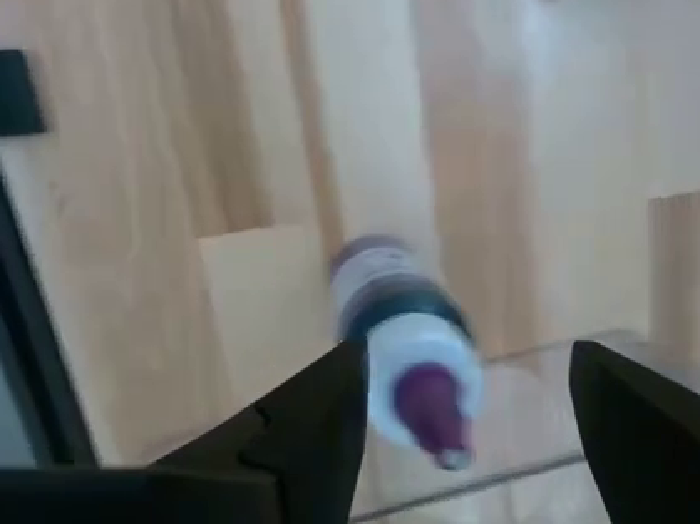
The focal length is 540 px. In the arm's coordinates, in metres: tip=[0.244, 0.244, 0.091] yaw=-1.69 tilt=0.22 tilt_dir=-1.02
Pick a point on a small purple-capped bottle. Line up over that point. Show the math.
Small purple-capped bottle: pixel (394, 349)
Where the gripper would land: (461, 343)
Gap right in the picture ≈ -0.015 m
Gap up in the picture ≈ -0.001 m
Picture right, in the arm's axes = (cos(yaw), sin(yaw)) = (cos(-1.69), sin(-1.69)) = (-0.119, -0.993)
Picture up, in the arm's axes = (-sin(yaw), cos(yaw)) = (0.993, -0.119)
Move = gap right × picture right + gap up × picture up = -0.015 × (-0.119, -0.993) + (-0.001) × (0.993, -0.119) = (0.001, 0.015) m
Target = tip + move = (0.244, 0.244) + (0.001, 0.015) = (0.245, 0.259) m
Length of the move = √(0.001² + 0.015²) = 0.015 m
Lined up already (within 0.02 m)? 0.015 < 0.02, so yes
